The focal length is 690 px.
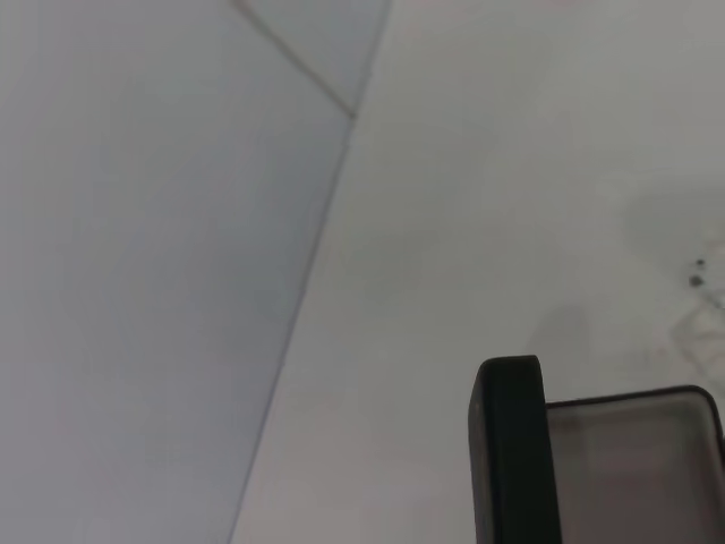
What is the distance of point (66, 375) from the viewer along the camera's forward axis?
0.34 meters

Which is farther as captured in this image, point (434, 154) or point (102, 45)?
point (434, 154)

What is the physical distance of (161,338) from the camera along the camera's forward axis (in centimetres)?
38.4

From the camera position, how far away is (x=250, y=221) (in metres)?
0.43

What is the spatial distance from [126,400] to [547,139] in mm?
274

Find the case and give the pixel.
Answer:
(634, 465)

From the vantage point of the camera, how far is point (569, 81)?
1.330ft

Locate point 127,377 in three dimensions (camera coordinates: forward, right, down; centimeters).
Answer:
(36.9, -12.1, 5.5)

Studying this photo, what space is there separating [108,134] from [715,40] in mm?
316

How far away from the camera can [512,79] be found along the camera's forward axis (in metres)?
0.43

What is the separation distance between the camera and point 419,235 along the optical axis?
16.83 inches

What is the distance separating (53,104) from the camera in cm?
33.7

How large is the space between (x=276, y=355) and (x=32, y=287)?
162 mm

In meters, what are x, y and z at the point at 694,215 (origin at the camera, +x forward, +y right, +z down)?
(0.327, 0.159, -0.028)

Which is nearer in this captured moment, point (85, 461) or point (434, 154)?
point (85, 461)

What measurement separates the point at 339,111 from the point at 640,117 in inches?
7.98

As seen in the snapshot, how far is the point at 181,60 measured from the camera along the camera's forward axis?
15.32 inches
